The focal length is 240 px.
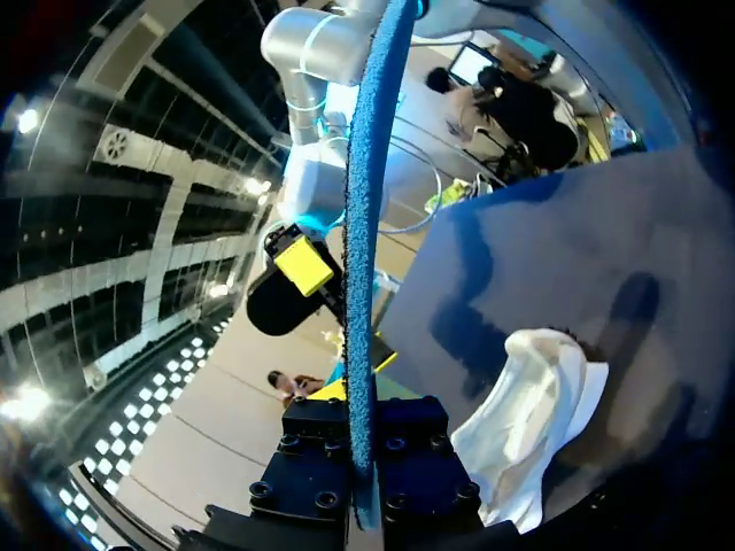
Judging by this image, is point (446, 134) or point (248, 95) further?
point (248, 95)

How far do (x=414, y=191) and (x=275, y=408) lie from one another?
8.159 ft

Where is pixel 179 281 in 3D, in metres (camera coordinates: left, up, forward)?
(4.601, -0.015, 4.742)

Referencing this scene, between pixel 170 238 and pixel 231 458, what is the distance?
473.8cm

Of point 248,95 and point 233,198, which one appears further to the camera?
point 233,198

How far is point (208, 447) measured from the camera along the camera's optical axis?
4.449 feet

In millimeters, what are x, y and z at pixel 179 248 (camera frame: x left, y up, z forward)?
(4256, 749, 4346)

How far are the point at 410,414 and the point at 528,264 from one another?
373mm

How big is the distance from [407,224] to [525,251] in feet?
6.294

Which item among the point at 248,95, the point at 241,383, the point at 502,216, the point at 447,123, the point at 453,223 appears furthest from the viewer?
the point at 248,95

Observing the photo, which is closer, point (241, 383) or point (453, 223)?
point (453, 223)

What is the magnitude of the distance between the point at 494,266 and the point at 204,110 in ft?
18.216

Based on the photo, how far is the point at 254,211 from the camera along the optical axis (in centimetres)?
654.6

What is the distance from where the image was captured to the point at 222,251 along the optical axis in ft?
19.455

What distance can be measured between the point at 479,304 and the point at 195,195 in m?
5.813

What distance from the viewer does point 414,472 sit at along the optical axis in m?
0.052

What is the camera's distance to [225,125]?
3.900 metres

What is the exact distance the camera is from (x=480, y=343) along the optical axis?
14.71 inches

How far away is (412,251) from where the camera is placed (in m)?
2.352

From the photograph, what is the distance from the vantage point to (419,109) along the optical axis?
166.2 cm

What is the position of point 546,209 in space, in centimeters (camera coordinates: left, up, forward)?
(-31.9, 12.7, 33.0)

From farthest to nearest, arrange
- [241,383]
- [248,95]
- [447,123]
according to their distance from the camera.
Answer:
1. [248,95]
2. [241,383]
3. [447,123]

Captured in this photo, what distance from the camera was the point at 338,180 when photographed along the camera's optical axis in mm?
360
